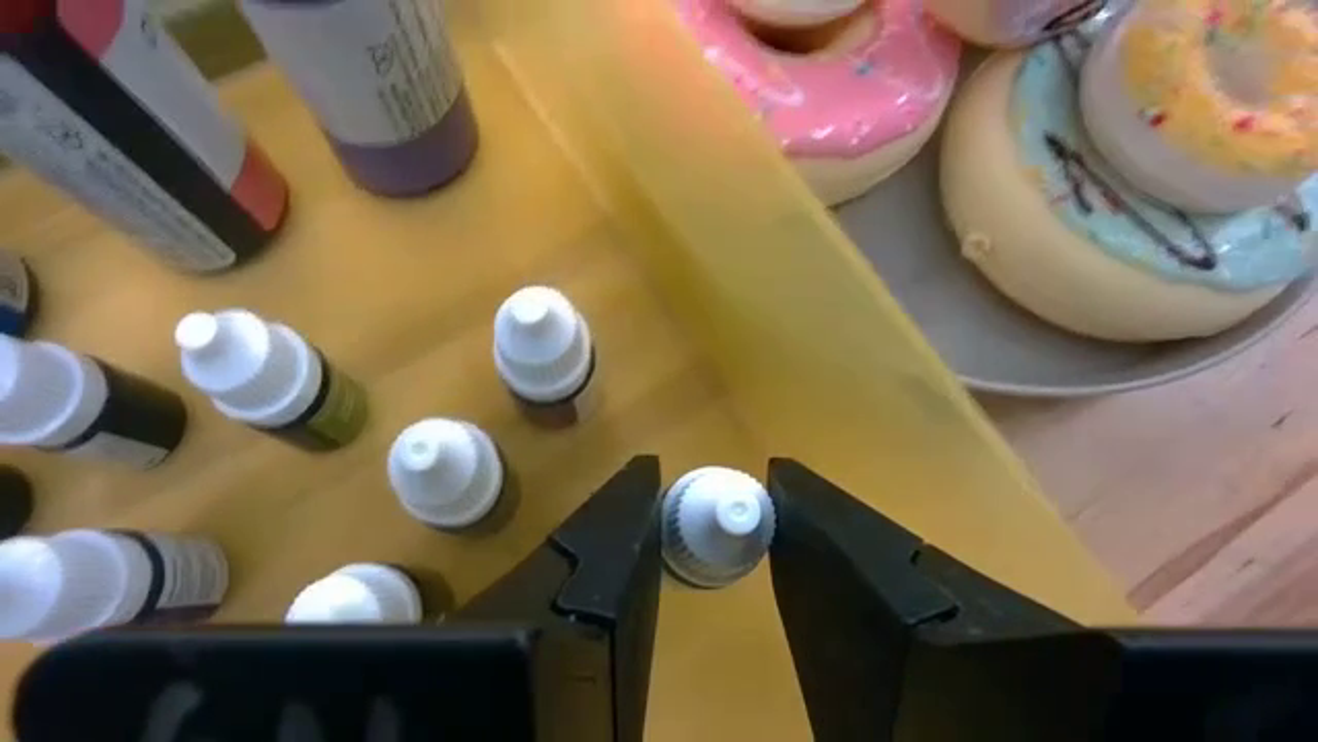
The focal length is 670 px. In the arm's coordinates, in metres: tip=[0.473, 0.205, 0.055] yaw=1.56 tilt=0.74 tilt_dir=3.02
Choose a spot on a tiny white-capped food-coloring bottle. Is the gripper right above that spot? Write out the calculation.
Tiny white-capped food-coloring bottle: pixel (719, 524)
Spot straight below the gripper: (725, 493)
Error right in the image ≈ -0.005 m
Error up in the image ≈ -0.008 m
Image right, in the arm's axes = (cos(yaw), sin(yaw)) = (cos(1.56), sin(1.56)) = (0.011, 1.000)
Image up, in the arm's axes = (-sin(yaw), cos(yaw)) = (-1.000, 0.011)
Move = error right * image right + error up * image up = -0.005 * (0.011, 1.000) + (-0.008) * (-1.000, 0.011) = (0.008, -0.005) m
New position = tip + move = (0.473, 0.205) + (0.008, -0.005) = (0.481, 0.200) m
Distance to move = sqrt(0.008^2 + (-0.005)^2) = 0.009 m
Lined up (within 0.02 m)? 0.009 < 0.02, so yes
